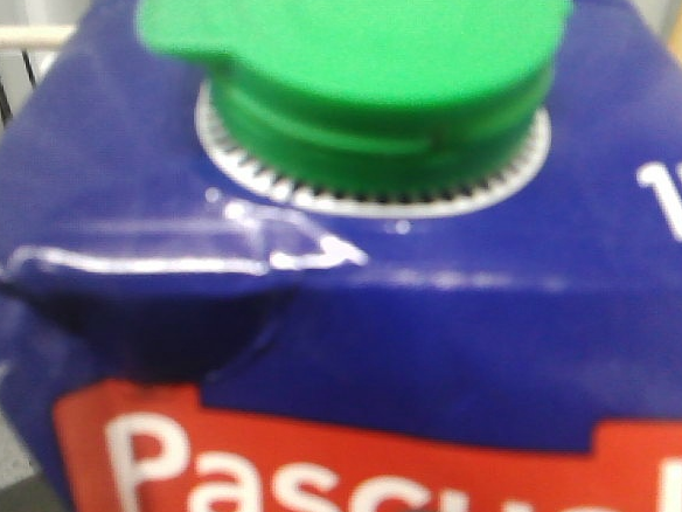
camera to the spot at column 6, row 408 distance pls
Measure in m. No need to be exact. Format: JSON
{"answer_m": 0.04}
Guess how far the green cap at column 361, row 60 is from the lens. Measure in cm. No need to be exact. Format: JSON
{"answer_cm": 3}
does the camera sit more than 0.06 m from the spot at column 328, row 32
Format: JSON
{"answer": false}
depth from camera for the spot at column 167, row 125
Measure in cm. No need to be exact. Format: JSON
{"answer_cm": 4}
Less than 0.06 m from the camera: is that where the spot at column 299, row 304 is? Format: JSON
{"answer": true}
